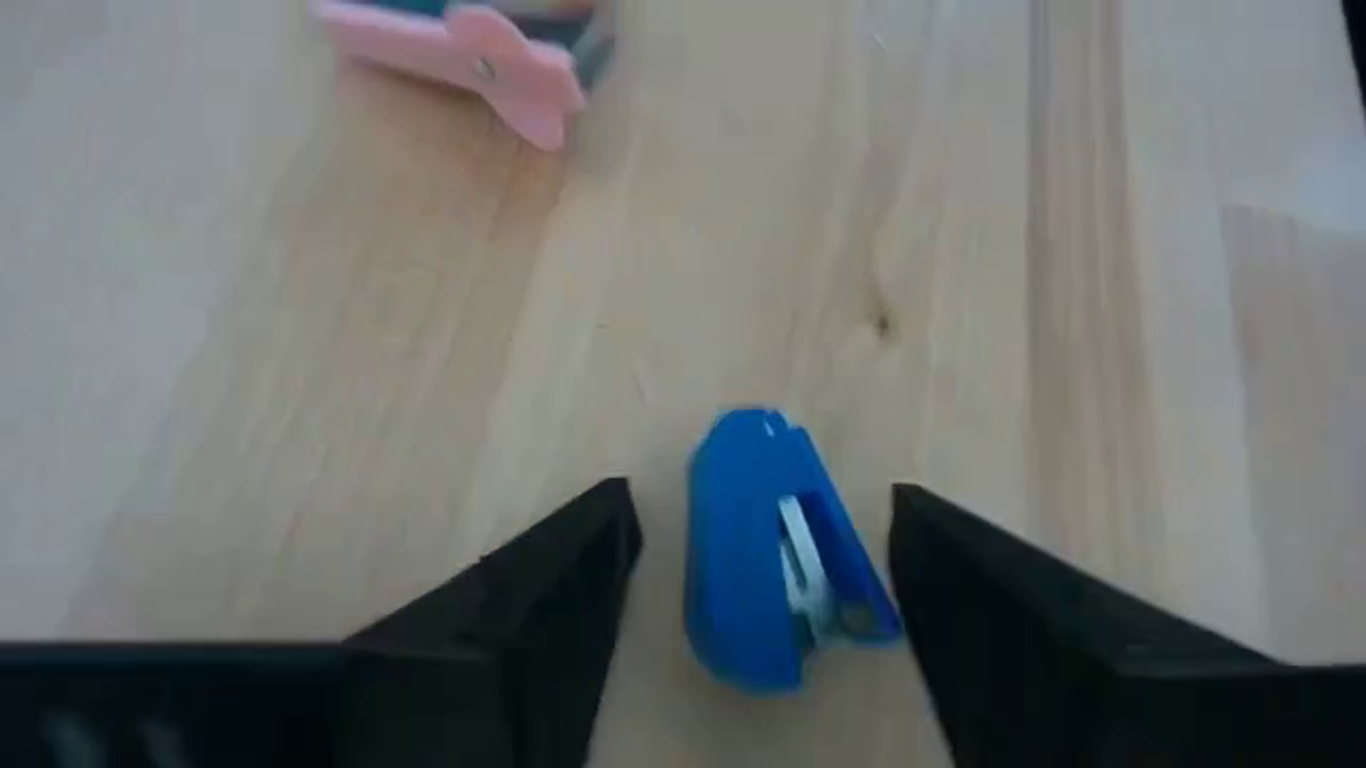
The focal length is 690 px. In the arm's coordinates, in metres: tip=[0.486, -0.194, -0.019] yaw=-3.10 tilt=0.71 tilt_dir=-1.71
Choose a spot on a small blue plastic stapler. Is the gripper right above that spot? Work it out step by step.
Small blue plastic stapler: pixel (771, 585)
Spot straight below the gripper: (753, 511)
Error right in the image ≈ -0.002 m
Error up in the image ≈ -0.012 m
Image right, in the arm's axes = (cos(yaw), sin(yaw)) = (cos(-3.10), sin(-3.10)) = (-0.999, -0.042)
Image up, in the arm's axes = (-sin(yaw), cos(yaw)) = (0.042, -0.999)
Move = error right × image right + error up × image up = -0.002 × (-0.999, -0.042) + (-0.012) × (0.042, -0.999) = (0.001, 0.012) m
New position = tip + move = (0.486, -0.194) + (0.001, 0.012) = (0.487, -0.182) m
Length of the move = √(0.001² + 0.012²) = 0.012 m
Lined up (within 0.02 m)? 0.012 < 0.02, so yes
